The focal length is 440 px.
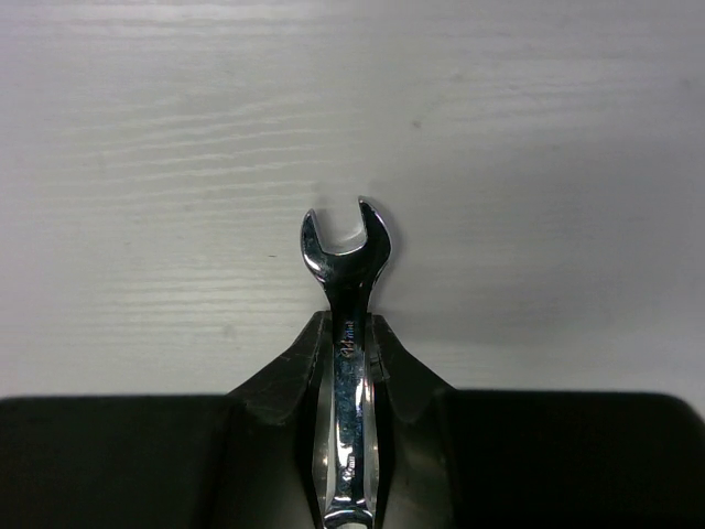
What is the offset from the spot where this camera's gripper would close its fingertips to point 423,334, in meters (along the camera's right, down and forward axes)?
(0.027, 0.005, 0.006)

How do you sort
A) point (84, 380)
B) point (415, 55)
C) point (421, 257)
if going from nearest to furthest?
point (415, 55)
point (421, 257)
point (84, 380)

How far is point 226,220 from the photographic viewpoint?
0.14 meters

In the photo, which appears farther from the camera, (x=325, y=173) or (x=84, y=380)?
(x=84, y=380)

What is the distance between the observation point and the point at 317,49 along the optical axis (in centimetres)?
12.4

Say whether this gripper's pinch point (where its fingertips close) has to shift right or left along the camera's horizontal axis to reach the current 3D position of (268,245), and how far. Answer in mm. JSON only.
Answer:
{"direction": "left", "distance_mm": 27}

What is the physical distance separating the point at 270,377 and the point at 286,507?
0.03 meters

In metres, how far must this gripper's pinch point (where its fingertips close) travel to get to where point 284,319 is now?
0.02

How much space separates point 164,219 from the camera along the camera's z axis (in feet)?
0.48

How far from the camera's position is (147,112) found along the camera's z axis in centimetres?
13.4

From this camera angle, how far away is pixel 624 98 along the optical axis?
0.12 m

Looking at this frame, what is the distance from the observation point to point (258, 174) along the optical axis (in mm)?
139

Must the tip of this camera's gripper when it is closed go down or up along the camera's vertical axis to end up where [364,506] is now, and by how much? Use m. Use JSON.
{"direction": "down", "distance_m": 0.058}

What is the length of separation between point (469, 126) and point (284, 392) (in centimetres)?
9.4

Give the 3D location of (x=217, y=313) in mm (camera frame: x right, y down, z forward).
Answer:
(-48, 18, 158)

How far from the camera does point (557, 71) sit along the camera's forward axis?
12.2 centimetres

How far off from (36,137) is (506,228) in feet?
0.51

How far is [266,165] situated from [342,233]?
3.2 centimetres

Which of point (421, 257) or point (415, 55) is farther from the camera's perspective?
point (421, 257)

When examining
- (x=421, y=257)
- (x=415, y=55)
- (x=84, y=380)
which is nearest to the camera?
(x=415, y=55)

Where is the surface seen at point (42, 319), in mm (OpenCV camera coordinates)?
(-117, 21, 164)

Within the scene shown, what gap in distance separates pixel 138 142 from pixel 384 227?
8.3 cm

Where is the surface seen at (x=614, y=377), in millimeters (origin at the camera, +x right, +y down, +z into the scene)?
(96, 42, 156)

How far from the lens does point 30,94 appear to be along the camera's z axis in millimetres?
134

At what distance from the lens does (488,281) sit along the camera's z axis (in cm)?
14.6

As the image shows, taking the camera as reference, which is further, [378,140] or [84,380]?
[84,380]

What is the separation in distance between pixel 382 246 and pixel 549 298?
0.06 meters
